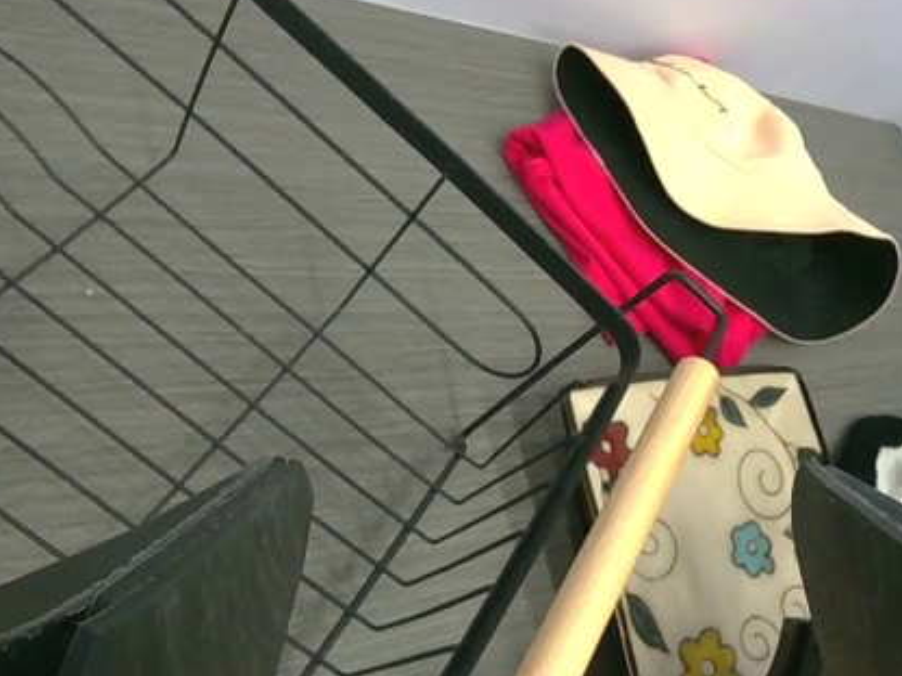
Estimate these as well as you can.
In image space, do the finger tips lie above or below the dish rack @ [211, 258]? The finger tips appear below the dish rack @ [211, 258] in the 2D image.
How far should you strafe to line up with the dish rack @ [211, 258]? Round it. Roughly 7 inches left.
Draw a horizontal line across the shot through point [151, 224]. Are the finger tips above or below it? In the shot, the finger tips are below point [151, 224].
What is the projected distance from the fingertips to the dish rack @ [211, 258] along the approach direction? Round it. It's 10 inches.
